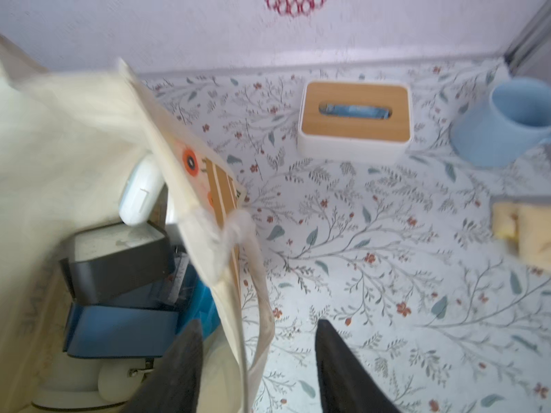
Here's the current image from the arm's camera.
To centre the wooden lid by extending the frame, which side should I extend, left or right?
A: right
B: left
A
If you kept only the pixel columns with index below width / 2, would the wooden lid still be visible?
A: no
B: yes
A
